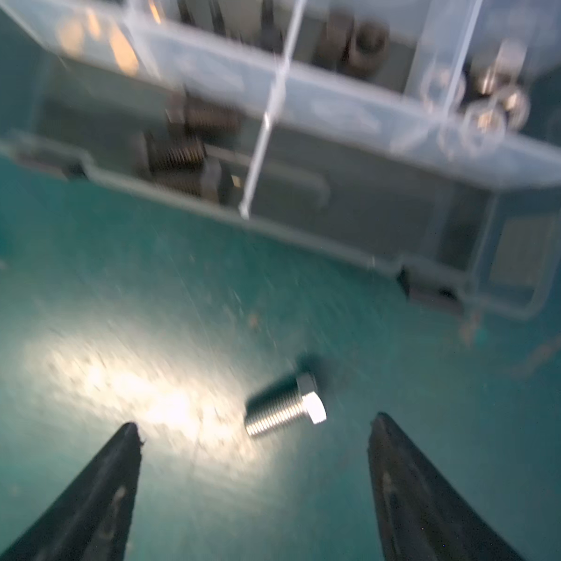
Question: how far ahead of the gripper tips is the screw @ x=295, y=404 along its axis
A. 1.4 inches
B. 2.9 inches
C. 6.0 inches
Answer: B

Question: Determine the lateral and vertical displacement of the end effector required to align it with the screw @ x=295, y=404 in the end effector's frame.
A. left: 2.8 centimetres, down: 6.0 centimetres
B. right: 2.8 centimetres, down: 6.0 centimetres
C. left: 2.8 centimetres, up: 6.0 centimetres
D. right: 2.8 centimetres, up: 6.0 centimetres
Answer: B

